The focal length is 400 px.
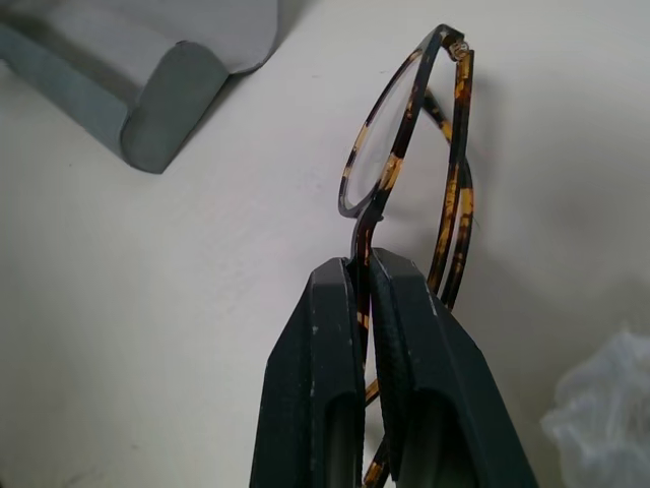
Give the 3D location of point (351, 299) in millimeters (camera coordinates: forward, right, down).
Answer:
(75, 6, 10)

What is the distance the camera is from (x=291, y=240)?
0.16 m

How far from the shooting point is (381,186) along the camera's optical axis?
10.0 cm

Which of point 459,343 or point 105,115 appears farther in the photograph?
point 105,115

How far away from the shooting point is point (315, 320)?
2.74 inches

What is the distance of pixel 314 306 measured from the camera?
0.07 meters

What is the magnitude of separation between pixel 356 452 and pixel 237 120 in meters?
0.17

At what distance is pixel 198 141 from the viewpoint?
0.20m

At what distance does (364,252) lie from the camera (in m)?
0.10

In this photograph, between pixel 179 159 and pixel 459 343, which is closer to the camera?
pixel 459 343

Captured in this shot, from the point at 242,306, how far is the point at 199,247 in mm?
37

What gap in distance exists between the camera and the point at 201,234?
0.575 feet

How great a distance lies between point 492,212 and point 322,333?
0.286 ft

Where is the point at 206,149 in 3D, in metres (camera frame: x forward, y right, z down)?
(0.193, -0.055, -0.045)

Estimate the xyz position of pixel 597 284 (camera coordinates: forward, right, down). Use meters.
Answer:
(0.117, 0.083, 0.012)

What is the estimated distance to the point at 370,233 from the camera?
9.9 centimetres

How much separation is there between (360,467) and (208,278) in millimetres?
114

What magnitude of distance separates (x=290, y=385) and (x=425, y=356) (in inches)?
0.85

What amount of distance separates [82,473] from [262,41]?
0.659 feet

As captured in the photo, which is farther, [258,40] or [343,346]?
[258,40]

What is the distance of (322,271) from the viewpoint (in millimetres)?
85
